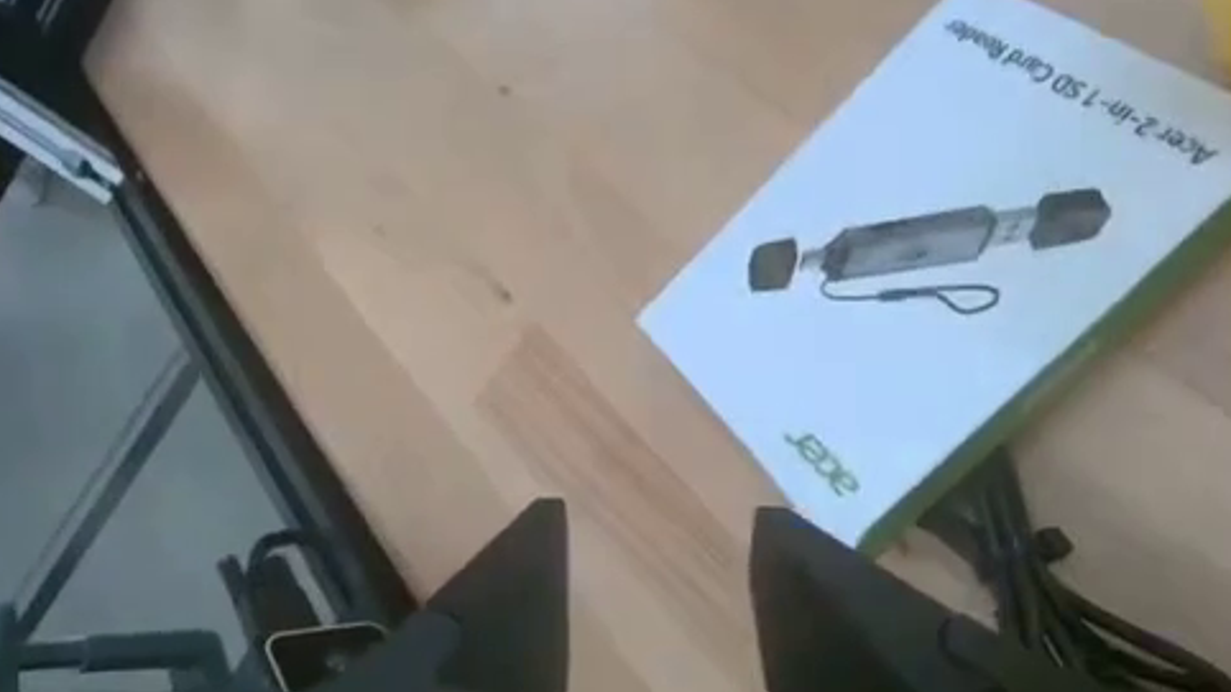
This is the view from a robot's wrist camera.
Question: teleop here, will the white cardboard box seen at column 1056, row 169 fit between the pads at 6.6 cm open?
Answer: no

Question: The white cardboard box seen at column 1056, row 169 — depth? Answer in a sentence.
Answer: Looking through the camera, the white cardboard box seen at column 1056, row 169 is about 17.5 cm away.

